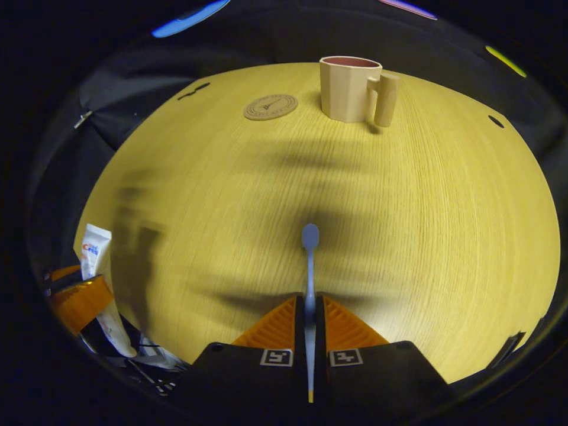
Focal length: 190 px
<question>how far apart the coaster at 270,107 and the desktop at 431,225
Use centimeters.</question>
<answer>~29.4 cm.</answer>
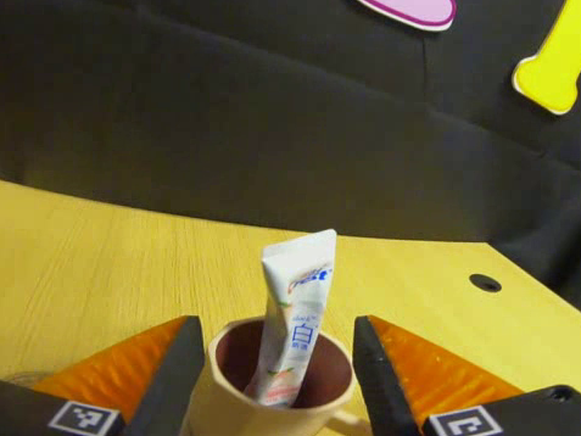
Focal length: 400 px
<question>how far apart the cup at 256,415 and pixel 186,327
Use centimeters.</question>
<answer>~5.7 cm.</answer>
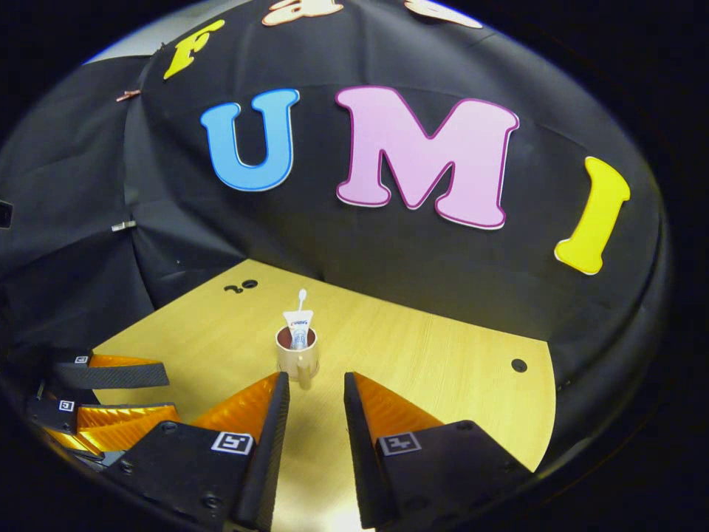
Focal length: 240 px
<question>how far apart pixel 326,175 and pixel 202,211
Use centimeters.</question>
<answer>~52.3 cm.</answer>
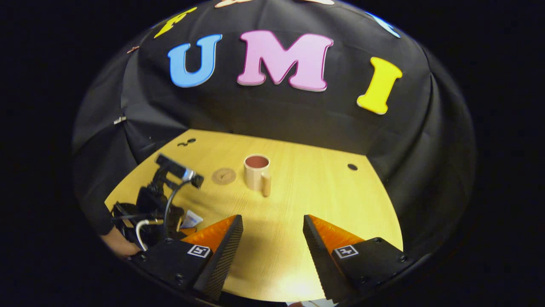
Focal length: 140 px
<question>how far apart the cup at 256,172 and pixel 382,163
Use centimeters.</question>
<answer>~72.9 cm.</answer>
